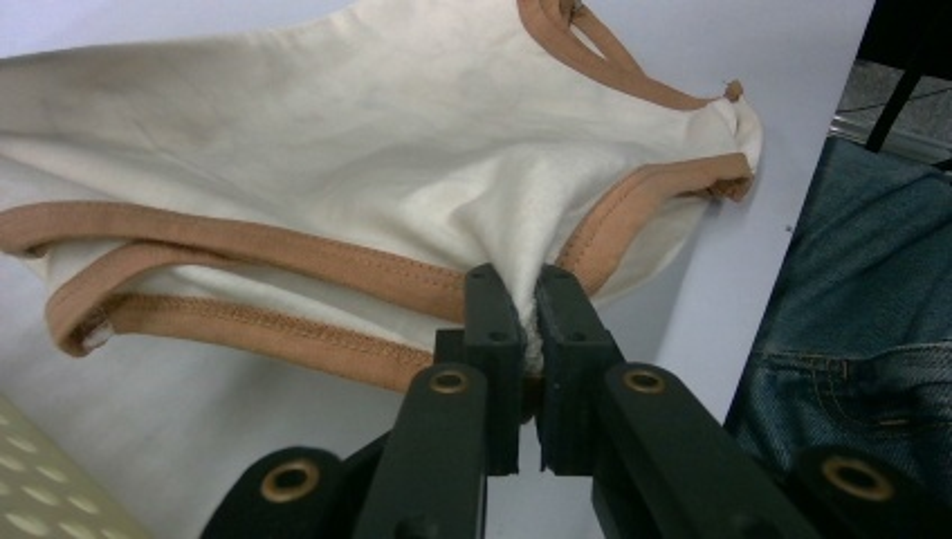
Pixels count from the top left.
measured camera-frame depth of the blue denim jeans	8.8 inches
